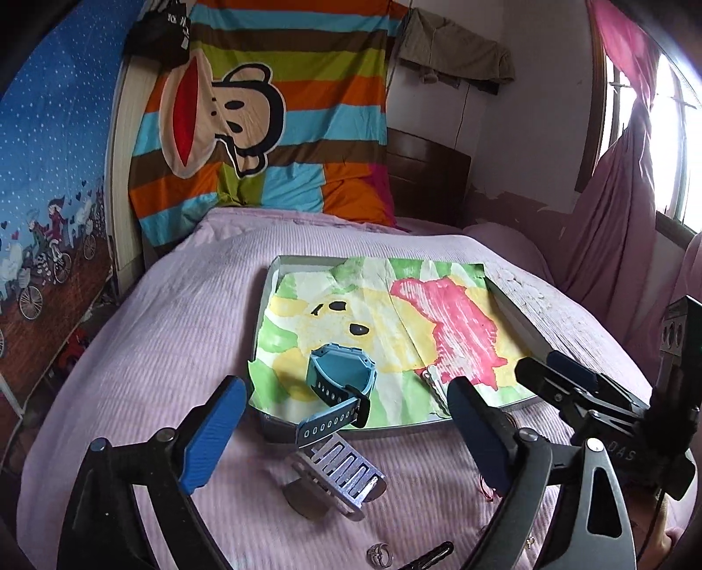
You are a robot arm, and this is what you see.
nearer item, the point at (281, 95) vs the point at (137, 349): the point at (137, 349)
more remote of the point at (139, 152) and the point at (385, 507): the point at (139, 152)
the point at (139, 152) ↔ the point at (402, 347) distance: 132.2 cm
